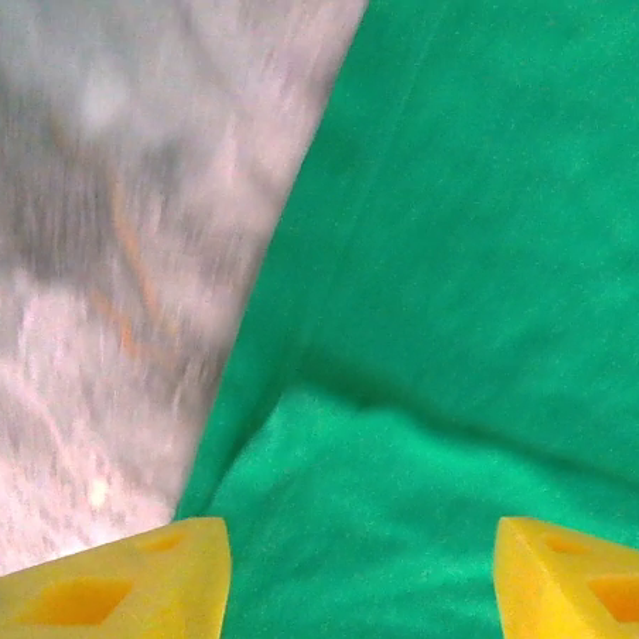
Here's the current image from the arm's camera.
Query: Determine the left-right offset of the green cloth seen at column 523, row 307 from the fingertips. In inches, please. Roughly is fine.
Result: Right: 2 inches.
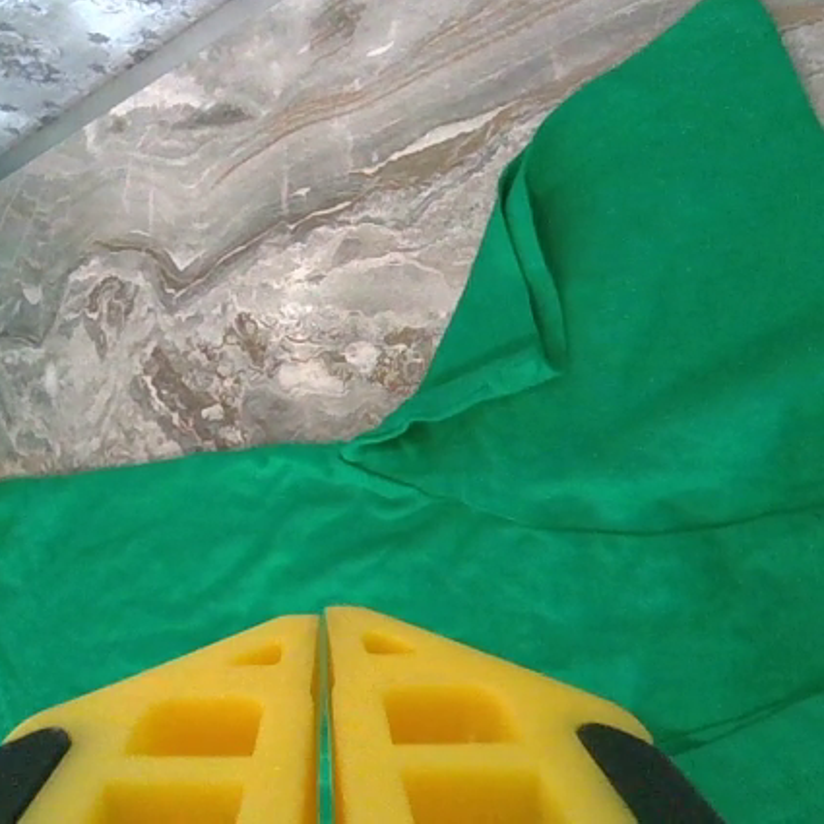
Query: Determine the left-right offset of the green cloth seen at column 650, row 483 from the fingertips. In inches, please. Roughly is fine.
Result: Right: 4 inches.
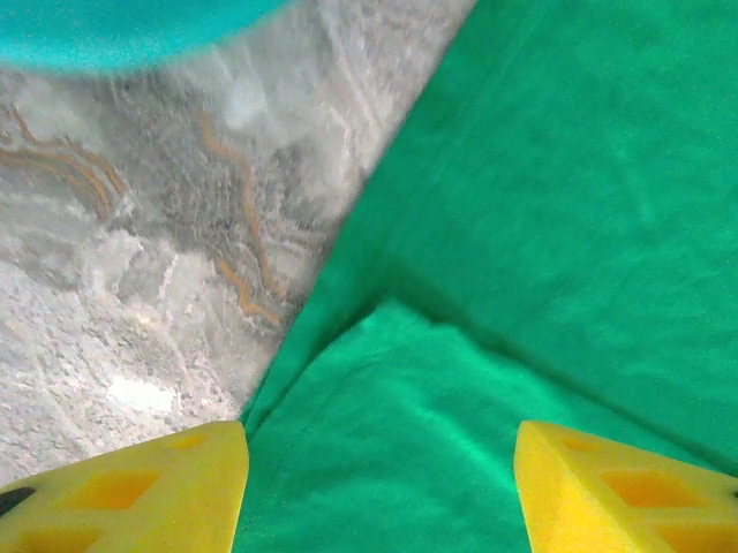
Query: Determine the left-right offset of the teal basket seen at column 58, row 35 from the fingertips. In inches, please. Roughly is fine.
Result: Left: 3 inches.
